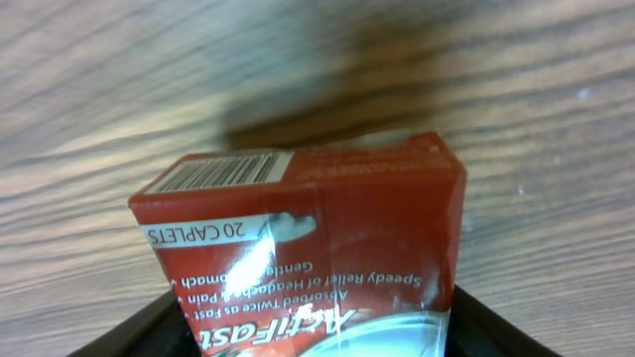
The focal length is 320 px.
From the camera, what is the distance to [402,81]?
0.332ft

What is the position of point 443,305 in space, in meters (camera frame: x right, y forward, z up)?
(0.029, 0.071, -0.029)

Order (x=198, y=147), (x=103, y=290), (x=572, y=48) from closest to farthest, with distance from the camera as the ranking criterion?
(x=572, y=48) → (x=198, y=147) → (x=103, y=290)

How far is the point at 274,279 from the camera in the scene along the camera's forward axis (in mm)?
69

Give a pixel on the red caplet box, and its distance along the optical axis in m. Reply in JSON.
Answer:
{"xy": [309, 238], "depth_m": 0.065}

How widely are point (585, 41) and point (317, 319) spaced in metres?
0.107

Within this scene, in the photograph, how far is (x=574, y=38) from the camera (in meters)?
0.091

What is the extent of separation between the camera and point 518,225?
121 mm

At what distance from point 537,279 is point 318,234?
117mm

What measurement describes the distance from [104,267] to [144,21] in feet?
0.377

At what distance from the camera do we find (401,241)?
0.215ft

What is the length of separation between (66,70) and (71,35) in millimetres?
13

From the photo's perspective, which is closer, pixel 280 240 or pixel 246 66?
pixel 280 240

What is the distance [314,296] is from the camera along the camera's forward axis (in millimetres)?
70

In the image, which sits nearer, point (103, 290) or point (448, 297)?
point (448, 297)

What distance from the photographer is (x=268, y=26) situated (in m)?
0.098

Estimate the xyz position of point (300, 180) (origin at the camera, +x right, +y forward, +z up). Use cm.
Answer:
(-0.3, 6.4, -0.1)

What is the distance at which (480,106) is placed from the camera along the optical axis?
102 millimetres
